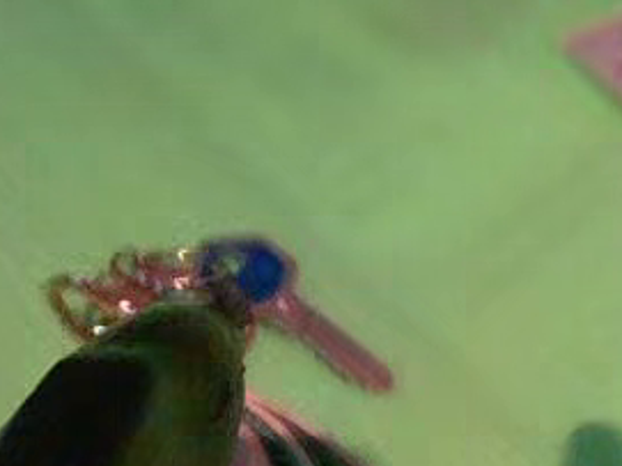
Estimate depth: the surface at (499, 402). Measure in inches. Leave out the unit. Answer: 7.2
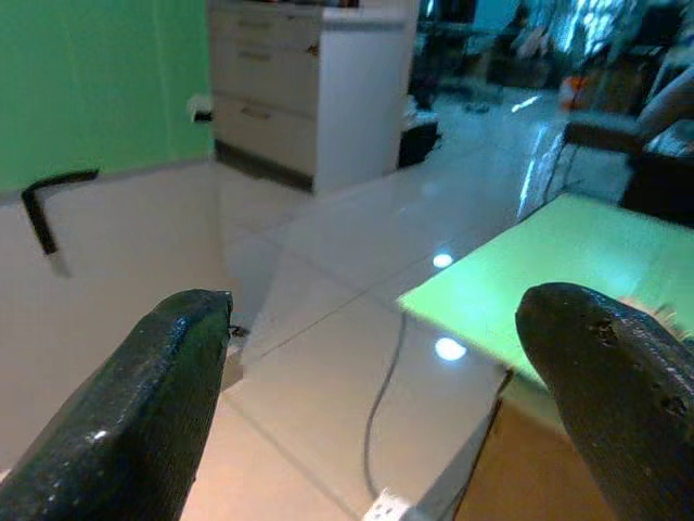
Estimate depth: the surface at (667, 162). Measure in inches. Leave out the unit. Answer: 36.5
